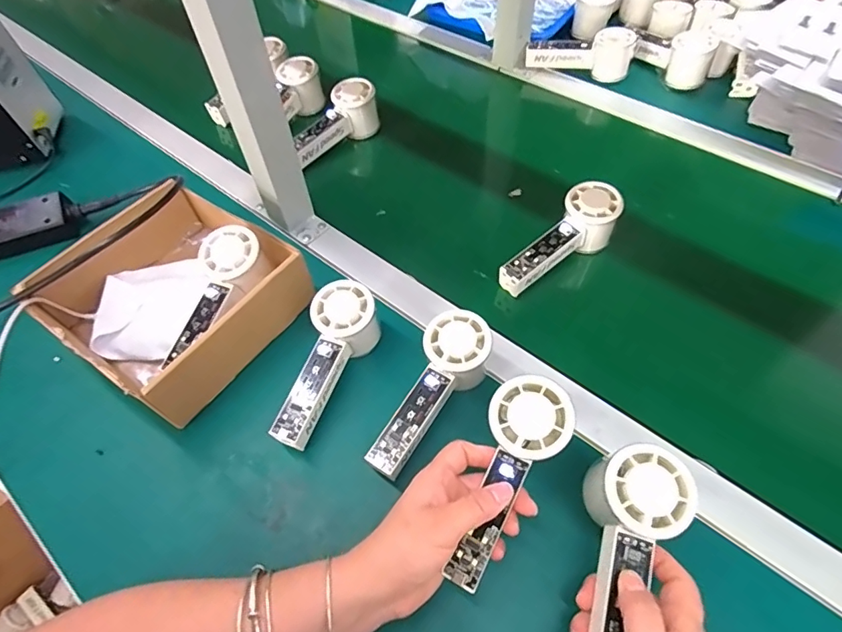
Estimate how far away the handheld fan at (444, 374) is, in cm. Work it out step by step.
Endpoints: (472, 311), (392, 481)
Real size ≈ 16.2 cm
Size in pixels = √((472 - 392)² + (481 - 311)²) = 188 px
Focal length ≈ 490 px
Distance from the camera = focal length × real size / size in pixels = 490 × 16.2 / 188 = 42.2 cm
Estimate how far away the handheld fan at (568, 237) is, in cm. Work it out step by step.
Endpoints: (613, 186), (513, 297)
Real size ≈ 16.1 cm
Size in pixels = √((613 - 513)² + (297 - 186)²) = 149 px
Distance from the camera = focal length × real size / size in pixels = 490 × 16.1 / 149 = 52.9 cm
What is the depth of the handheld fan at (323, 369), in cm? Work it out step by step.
Endpoints: (358, 282), (302, 450)
Real size ≈ 16.2 cm
Size in pixels = √((358 - 302)² + (450 - 282)²) = 177 px
Distance from the camera = focal length × real size / size in pixels = 490 × 16.2 / 177 = 44.8 cm
